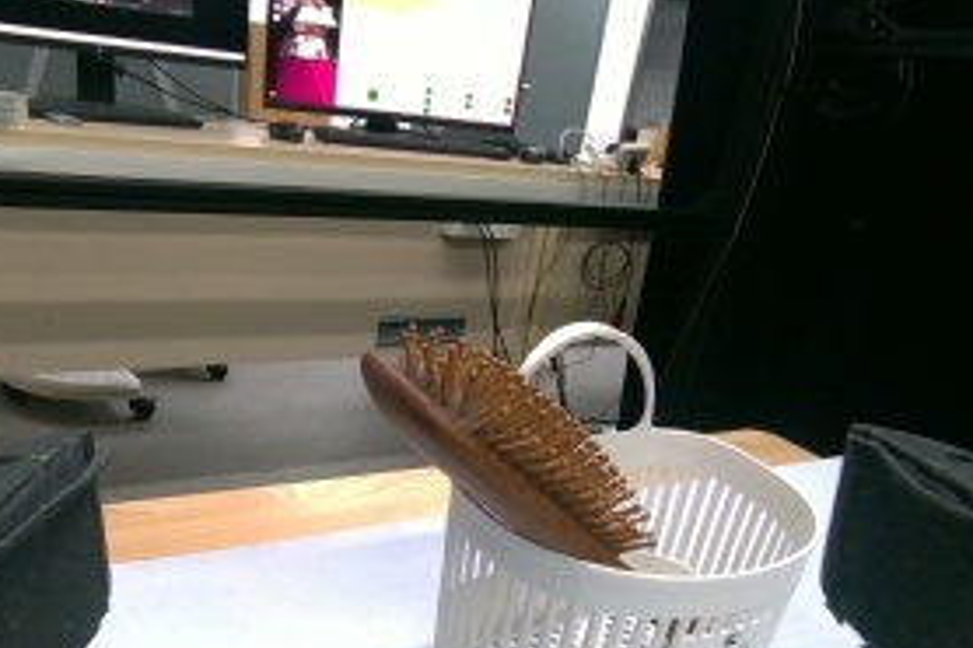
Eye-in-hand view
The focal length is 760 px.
- What is the longest dimension of the brown wooden hairbrush at (470,415)?
(A) 0.062 m (B) 0.035 m (C) 0.109 m (D) 0.191 m
- (C) 0.109 m
- Compare the depth of the brown wooden hairbrush at (470,415) and the monitor at (383,57); which is closer to the camera?
(A) the monitor (B) the brown wooden hairbrush
- (B) the brown wooden hairbrush
